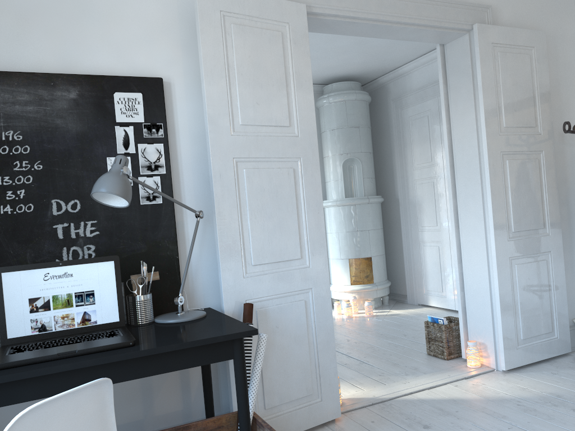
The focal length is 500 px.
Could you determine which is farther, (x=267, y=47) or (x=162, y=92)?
(x=267, y=47)

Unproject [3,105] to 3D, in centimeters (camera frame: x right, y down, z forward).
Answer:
(-124, -52, 217)

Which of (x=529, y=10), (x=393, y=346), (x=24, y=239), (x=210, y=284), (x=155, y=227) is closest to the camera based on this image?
(x=24, y=239)

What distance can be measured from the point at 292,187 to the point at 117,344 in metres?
1.30

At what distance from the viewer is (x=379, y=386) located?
3264 millimetres

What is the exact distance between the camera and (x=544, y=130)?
11.7ft

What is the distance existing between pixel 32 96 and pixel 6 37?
29 cm

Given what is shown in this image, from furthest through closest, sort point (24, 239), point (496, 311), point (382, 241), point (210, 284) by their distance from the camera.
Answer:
1. point (382, 241)
2. point (496, 311)
3. point (210, 284)
4. point (24, 239)

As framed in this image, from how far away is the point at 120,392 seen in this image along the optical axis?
7.84 feet

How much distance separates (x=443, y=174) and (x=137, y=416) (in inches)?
161

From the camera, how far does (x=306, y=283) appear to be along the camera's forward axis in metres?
2.71

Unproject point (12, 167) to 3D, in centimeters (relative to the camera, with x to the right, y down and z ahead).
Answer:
(-120, -25, 217)

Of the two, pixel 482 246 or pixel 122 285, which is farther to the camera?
pixel 482 246

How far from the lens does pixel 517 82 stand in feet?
11.3

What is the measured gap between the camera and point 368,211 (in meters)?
5.86

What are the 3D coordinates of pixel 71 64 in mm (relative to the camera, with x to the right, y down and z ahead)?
(-1016, -753, 2336)

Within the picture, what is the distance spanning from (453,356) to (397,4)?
2.53m

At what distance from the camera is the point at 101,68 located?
239 centimetres

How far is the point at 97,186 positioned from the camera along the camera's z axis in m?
1.89

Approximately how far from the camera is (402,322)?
512 centimetres

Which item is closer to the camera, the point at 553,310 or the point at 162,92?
the point at 162,92

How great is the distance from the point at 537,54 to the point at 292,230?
232cm

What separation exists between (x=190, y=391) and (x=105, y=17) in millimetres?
1892
